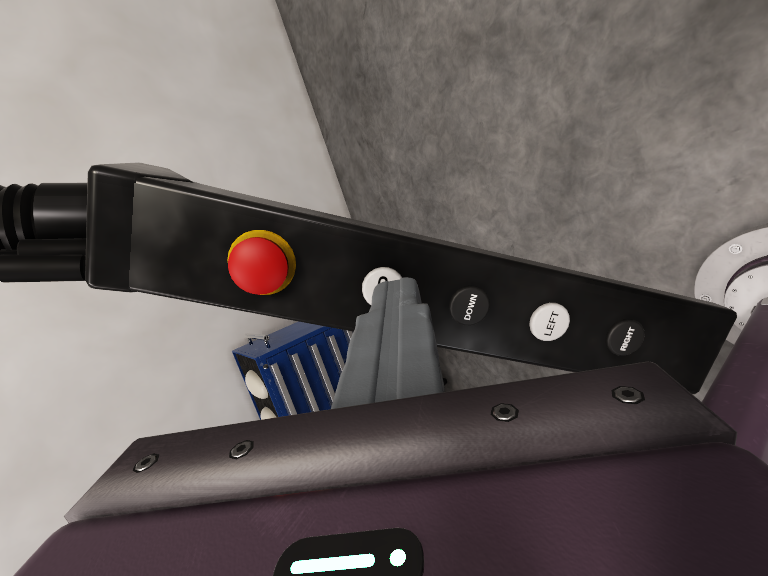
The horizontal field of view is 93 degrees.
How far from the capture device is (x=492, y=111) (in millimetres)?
1364

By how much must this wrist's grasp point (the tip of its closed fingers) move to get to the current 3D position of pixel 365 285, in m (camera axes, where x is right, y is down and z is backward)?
(-0.019, -0.008, -0.030)

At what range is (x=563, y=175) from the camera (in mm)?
1245

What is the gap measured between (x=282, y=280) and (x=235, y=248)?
0.03 m

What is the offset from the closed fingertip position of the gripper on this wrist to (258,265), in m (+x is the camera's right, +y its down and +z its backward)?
(-0.075, -0.019, -0.011)

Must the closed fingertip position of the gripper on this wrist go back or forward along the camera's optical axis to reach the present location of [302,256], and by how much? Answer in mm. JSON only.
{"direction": "forward", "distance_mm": 25}

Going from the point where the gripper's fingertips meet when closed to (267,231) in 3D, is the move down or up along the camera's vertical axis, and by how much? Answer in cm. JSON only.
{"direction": "up", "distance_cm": 3.9}

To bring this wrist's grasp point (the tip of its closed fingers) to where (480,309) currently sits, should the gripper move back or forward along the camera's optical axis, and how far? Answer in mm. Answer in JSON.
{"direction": "forward", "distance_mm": 40}

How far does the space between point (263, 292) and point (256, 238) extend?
0.03 m

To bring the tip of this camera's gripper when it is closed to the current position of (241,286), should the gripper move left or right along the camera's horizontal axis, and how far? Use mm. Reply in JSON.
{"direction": "left", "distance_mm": 87}

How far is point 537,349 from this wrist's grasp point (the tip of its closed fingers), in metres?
0.11

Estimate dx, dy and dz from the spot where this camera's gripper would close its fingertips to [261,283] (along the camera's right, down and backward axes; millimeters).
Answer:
(-75, -9, -14)

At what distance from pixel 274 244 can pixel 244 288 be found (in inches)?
1.19

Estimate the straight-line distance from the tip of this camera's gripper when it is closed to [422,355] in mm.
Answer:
78

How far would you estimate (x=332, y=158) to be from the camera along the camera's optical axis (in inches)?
90.24

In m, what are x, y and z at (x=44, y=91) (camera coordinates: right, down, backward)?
(-1.455, -0.842, -1.562)

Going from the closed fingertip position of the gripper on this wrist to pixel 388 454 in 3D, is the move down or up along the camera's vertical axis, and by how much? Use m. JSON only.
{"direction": "down", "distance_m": 0.021}

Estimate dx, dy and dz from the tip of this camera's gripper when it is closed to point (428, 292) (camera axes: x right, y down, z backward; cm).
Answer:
(1.9, -0.4, -3.7)

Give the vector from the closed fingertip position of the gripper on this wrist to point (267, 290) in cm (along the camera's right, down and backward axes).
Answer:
(-7.3, -0.5, -1.8)

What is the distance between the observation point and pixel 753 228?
91.7 centimetres
